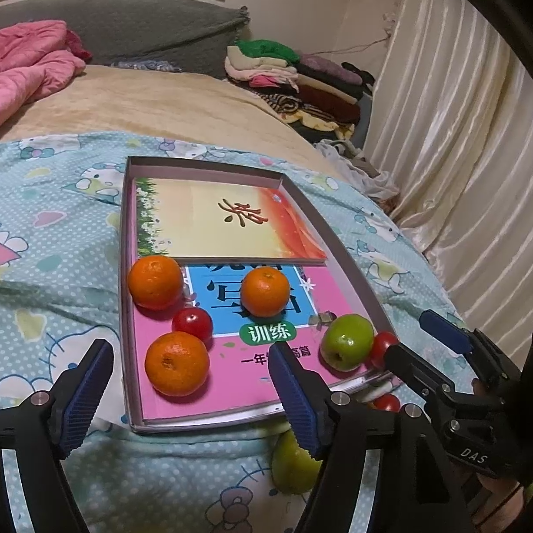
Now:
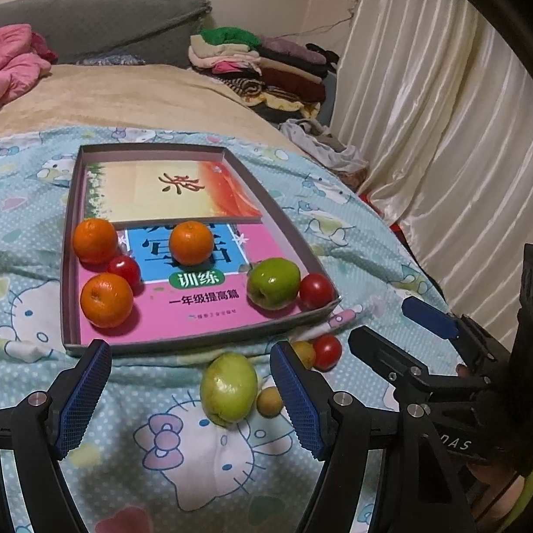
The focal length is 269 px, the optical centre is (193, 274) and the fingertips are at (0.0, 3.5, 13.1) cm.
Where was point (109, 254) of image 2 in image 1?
[173, 301]
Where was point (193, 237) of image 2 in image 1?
[271, 287]
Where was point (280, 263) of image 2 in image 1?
[357, 321]
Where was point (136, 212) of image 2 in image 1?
[197, 245]
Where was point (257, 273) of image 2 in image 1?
[335, 333]
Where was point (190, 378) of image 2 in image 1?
[262, 448]
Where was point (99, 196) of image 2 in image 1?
[153, 220]
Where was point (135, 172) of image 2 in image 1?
[190, 194]
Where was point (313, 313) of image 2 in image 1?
[382, 375]
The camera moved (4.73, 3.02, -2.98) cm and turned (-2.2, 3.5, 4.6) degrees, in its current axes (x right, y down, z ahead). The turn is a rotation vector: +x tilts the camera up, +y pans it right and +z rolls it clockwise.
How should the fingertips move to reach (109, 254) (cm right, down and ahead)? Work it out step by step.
In image 1: (173, 301)
Lens distortion: too large to triangulate
Depth: about 22.1 cm
Right of the camera: about -7.2 cm
Down from the camera: about -1.7 cm
From the fingertips = (right, down, depth) - fingertips = (-7.2, -1.7, 22.1) - (0.0, 3.5, 13.1) = (-7.2, -5.2, 9.0) cm
Would closing now pinch that exact spot? no
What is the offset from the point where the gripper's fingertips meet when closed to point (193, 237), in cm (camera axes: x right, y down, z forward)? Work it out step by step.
In image 1: (271, 287)
Lens distortion: small
Without the rotation = (271, 287) rotated by (2.2, -3.5, -4.6) degrees = (254, 271)
Parallax in x = 254 - 193 = 61 px
Pixels from centre = 254 - 193 = 61 px
Depth = (focal length * move right - pixels from centre * move ahead) / parallax = (269 * 4.73 - 61 * (-2.98)) / 61 = (1272.37 - (-181.78)) / 61 = 1454.15 / 61 = 23.8 cm
Right of the camera = (x - centre x) * depth / focal length = (193 - 193) * 23.8 / 269 = 0.0 cm
Down from the camera = (y - centre y) * depth / focal length = (237 - 274) * 23.8 / 269 = -3.3 cm
From the fingertips = (right, down, depth) - fingertips = (0.0, -3.3, 23.8) - (0.0, 3.5, 13.1) = (0.0, -6.8, 10.7) cm
Would closing now pinch that exact spot? no
